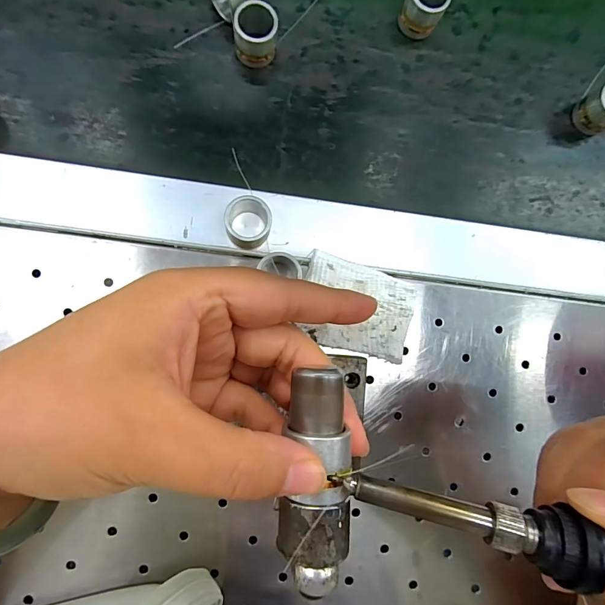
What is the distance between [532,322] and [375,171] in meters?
0.137

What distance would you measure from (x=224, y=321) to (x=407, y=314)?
0.132m

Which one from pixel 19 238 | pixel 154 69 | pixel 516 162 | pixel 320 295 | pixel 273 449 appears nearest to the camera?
pixel 273 449

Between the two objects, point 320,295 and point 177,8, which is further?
point 177,8

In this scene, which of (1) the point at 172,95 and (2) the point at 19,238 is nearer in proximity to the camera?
(2) the point at 19,238

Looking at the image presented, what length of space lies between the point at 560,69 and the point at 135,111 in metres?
0.280

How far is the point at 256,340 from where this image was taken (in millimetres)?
153

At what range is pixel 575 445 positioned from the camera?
14.2 cm

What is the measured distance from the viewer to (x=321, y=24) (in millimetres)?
250

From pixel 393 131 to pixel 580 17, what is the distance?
162 millimetres

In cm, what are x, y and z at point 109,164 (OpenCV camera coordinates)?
(-11.5, -8.1, 22.3)

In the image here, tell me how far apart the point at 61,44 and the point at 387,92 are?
0.658 ft

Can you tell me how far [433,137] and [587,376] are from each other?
181mm

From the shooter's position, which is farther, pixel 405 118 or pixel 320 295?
pixel 405 118

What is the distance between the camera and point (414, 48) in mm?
257

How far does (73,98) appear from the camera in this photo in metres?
0.224

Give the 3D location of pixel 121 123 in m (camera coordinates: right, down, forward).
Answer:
(-0.110, -0.108, 0.228)

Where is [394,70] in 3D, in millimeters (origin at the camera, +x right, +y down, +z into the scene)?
(59, -149, 254)

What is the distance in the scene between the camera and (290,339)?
157 millimetres

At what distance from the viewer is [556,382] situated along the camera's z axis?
250mm

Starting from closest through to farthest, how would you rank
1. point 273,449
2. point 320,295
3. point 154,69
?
point 273,449
point 320,295
point 154,69

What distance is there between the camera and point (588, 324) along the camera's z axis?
254 millimetres

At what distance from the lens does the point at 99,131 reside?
0.225 meters
